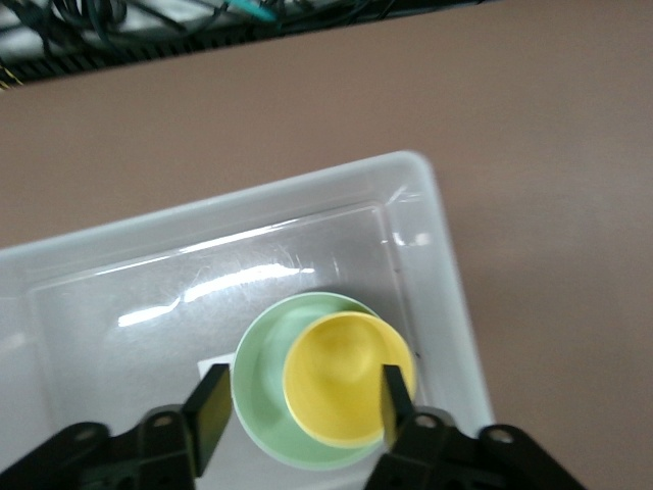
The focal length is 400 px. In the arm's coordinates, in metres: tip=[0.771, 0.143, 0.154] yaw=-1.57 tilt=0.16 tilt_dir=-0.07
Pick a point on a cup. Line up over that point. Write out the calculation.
Cup: at (337, 357)
Spot straight below the gripper: (313, 354)
Error right in the picture ≈ 0.016 m
Error up in the picture ≈ -0.005 m
Picture right, in the arm's axes = (cos(yaw), sin(yaw)) = (cos(-1.57), sin(-1.57)) = (0.001, -1.000)
Picture up, in the arm's axes = (-sin(yaw), cos(yaw)) = (1.000, 0.001)
Move = error right × picture right + error up × picture up = 0.016 × (0.001, -1.000) + (-0.005) × (1.000, 0.001) = (-0.005, -0.016) m
Target = tip + move = (0.771, 0.143) + (-0.005, -0.016) = (0.766, 0.127) m
Distance to move = √((-0.005)² + (-0.016)²) = 0.017 m
Lined up before moving (within 0.02 m)? 0.017 < 0.02, so yes
